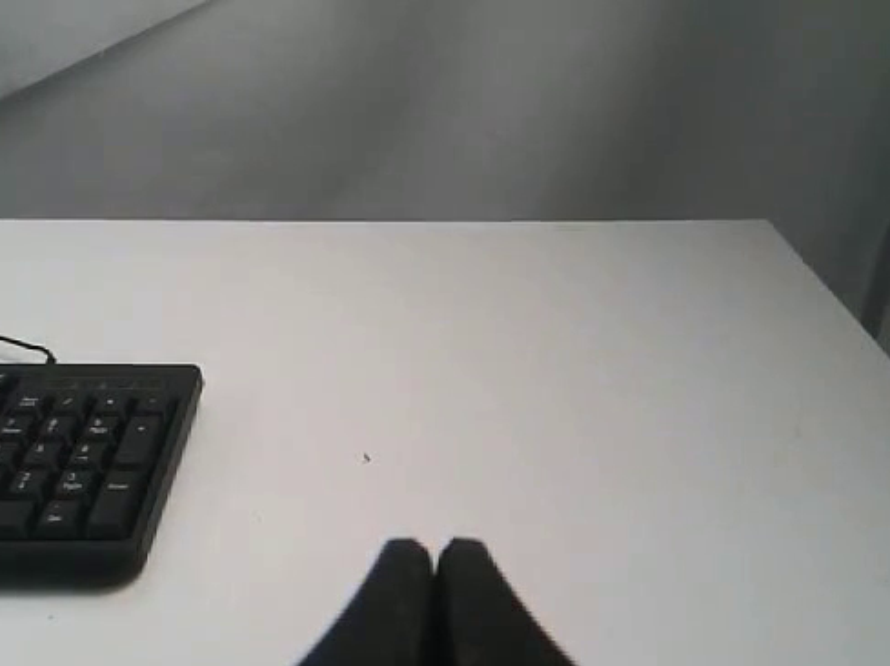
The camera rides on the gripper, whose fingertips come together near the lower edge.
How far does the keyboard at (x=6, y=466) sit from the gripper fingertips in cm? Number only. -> 32.3
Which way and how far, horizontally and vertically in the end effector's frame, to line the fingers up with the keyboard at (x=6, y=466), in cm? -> left: 17.7; down: 8.9
